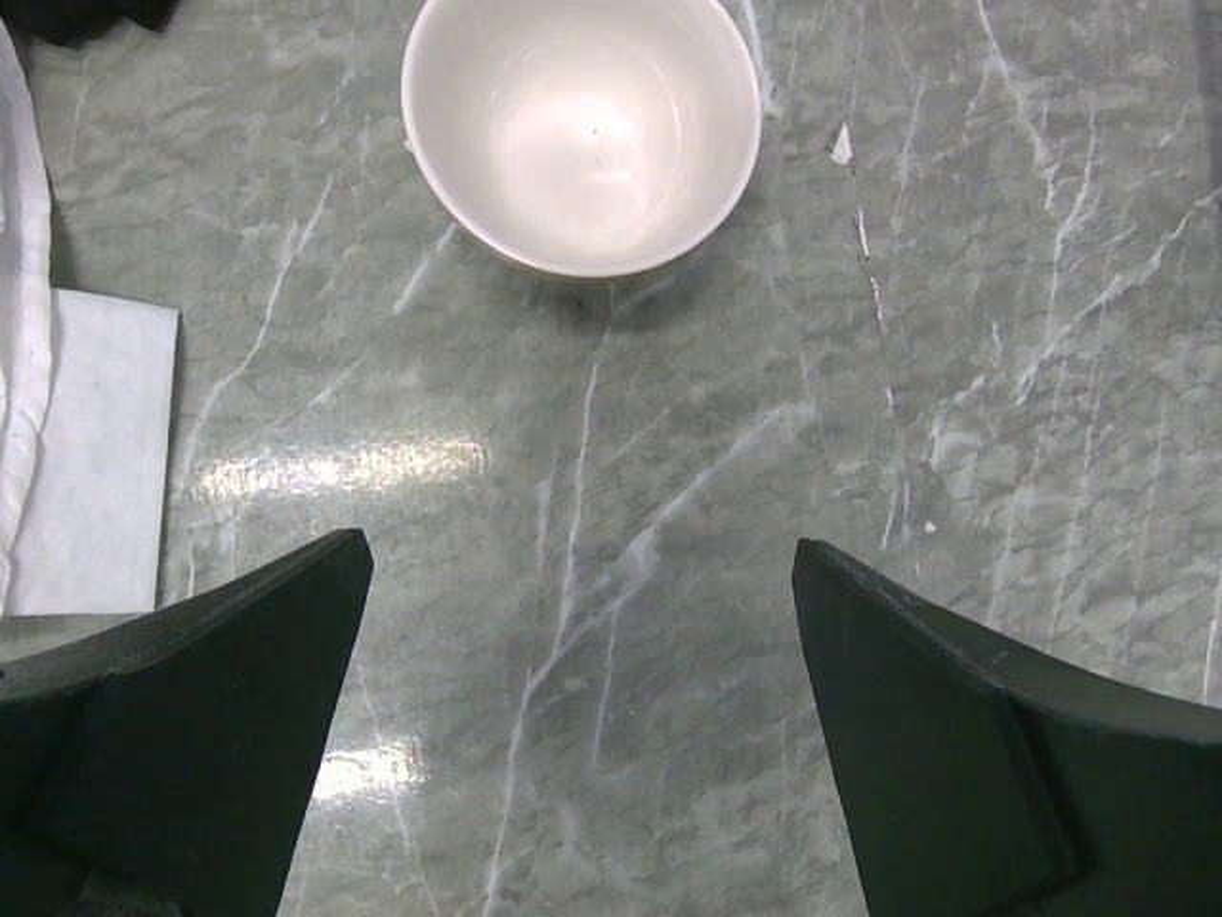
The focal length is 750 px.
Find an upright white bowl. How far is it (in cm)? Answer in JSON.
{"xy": [585, 127], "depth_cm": 28.9}
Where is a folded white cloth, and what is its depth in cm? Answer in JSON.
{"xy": [77, 459], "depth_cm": 24.9}
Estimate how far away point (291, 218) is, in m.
0.279
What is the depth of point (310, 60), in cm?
28.5
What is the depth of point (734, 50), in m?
0.244
